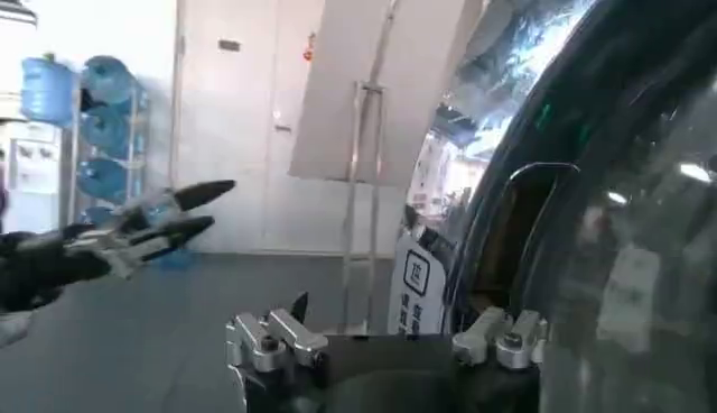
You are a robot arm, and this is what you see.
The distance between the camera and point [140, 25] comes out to 2.83 m.
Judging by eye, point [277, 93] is 3.34 m from the camera.
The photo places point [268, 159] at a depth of 3.40 m.
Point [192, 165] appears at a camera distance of 3.21 m.
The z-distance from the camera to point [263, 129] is 3.35 m.
